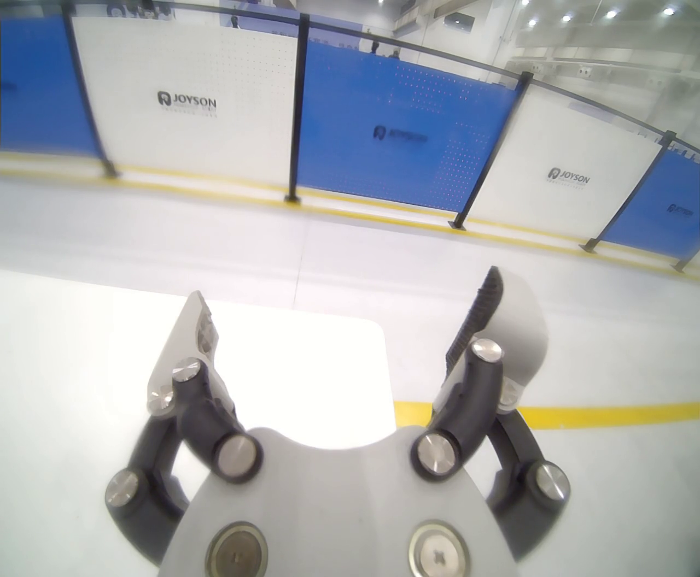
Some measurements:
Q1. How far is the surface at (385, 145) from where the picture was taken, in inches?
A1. 74.2in

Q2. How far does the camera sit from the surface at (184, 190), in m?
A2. 1.886m

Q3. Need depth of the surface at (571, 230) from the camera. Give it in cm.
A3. 237.8cm

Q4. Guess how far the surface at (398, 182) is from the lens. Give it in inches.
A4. 81.3in

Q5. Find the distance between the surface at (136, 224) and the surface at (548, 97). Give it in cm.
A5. 280.8cm

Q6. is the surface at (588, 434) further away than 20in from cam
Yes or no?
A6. yes

